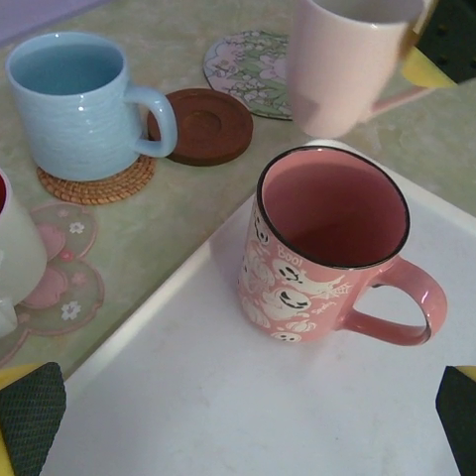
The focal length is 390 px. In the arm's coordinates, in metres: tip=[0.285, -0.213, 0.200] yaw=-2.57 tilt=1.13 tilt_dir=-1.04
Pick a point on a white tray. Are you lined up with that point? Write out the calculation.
White tray: at (190, 394)
Spot straight below the gripper: (220, 452)
Error right in the picture ≈ -0.022 m
Error up in the picture ≈ 0.034 m
Picture right, in the arm's axes = (cos(yaw), sin(yaw)) = (cos(-2.57), sin(-2.57)) = (-0.841, -0.541)
Picture up, in the arm's axes = (-sin(yaw), cos(yaw)) = (0.541, -0.841)
Move = error right × picture right + error up × picture up = -0.022 × (-0.841, -0.541) + 0.034 × (0.541, -0.841) = (0.037, -0.017) m
Target = tip + move = (0.285, -0.213) + (0.037, -0.017) = (0.322, -0.230) m
Distance to move = √(0.037² + (-0.017)²) = 0.041 m
Lined up (within 0.02 m)? 0.041 ≥ 0.02, so no
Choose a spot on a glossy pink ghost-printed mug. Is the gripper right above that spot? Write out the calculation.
Glossy pink ghost-printed mug: at (327, 233)
Spot straight below the gripper: (220, 452)
Error right in the picture ≈ 0.068 m
Error up in the picture ≈ 0.138 m
Picture right, in the arm's axes = (cos(yaw), sin(yaw)) = (cos(-2.57), sin(-2.57)) = (-0.841, -0.541)
Picture up, in the arm's axes = (-sin(yaw), cos(yaw)) = (0.541, -0.841)
Move = error right × picture right + error up × picture up = 0.068 × (-0.841, -0.541) + 0.138 × (0.541, -0.841) = (0.017, -0.153) m
Target = tip + move = (0.285, -0.213) + (0.017, -0.153) = (0.302, -0.366) m
Distance to move = √(0.017² + (-0.153)²) = 0.154 m
Lined up (within 0.02 m)? 0.154 ≥ 0.02, so no
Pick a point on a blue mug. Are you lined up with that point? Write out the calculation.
Blue mug: at (96, 126)
Spot straight below the gripper: (220, 452)
Error right in the picture ≈ -0.112 m
Error up in the picture ≈ 0.215 m
Picture right, in the arm's axes = (cos(yaw), sin(yaw)) = (cos(-2.57), sin(-2.57)) = (-0.841, -0.541)
Picture up, in the arm's axes = (-sin(yaw), cos(yaw)) = (0.541, -0.841)
Move = error right × picture right + error up × picture up = -0.112 × (-0.841, -0.541) + 0.215 × (0.541, -0.841) = (0.211, -0.120) m
Target = tip + move = (0.285, -0.213) + (0.211, -0.120) = (0.496, -0.333) m
Distance to move = √(0.211² + (-0.120)²) = 0.243 m
Lined up (within 0.02 m)? 0.243 ≥ 0.02, so no
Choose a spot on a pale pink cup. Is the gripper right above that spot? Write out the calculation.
Pale pink cup: at (347, 44)
Spot straight below the gripper: (220, 452)
Error right in the picture ≈ 0.060 m
Error up in the picture ≈ 0.204 m
Picture right, in the arm's axes = (cos(yaw), sin(yaw)) = (cos(-2.57), sin(-2.57)) = (-0.841, -0.541)
Picture up, in the arm's axes = (-sin(yaw), cos(yaw)) = (0.541, -0.841)
Move = error right × picture right + error up × picture up = 0.060 × (-0.841, -0.541) + 0.204 × (0.541, -0.841) = (0.060, -0.204) m
Target = tip + move = (0.285, -0.213) + (0.060, -0.204) = (0.345, -0.417) m
Distance to move = √(0.060² + (-0.204)²) = 0.213 m
Lined up (within 0.02 m)? 0.213 ≥ 0.02, so no
